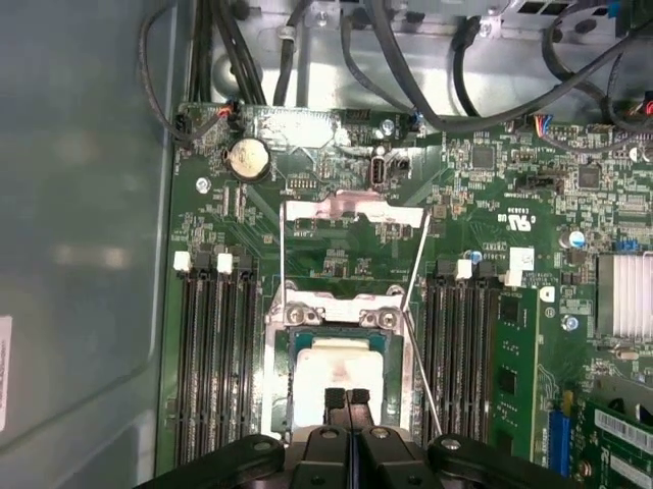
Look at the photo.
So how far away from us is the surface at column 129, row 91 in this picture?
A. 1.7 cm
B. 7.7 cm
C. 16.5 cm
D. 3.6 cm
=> C
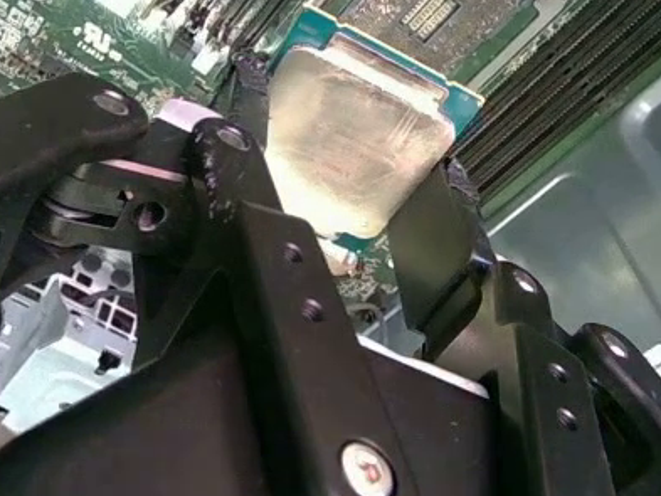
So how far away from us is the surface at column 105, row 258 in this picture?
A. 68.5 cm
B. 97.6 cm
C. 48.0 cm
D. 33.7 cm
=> D
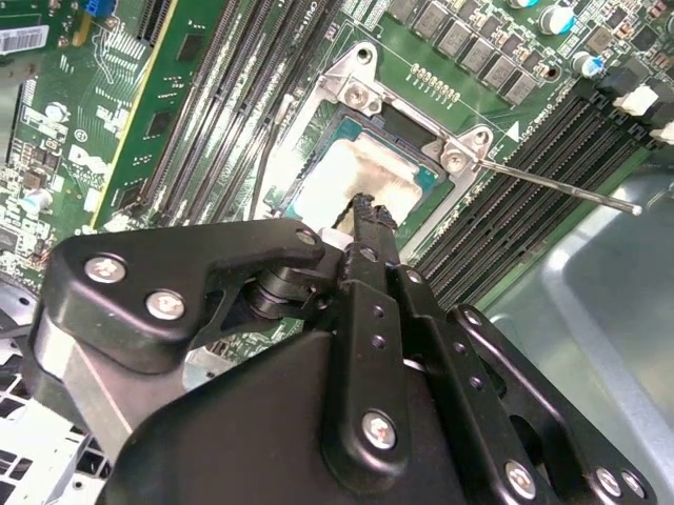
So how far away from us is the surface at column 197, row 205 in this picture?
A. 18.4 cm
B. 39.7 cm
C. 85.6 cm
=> A
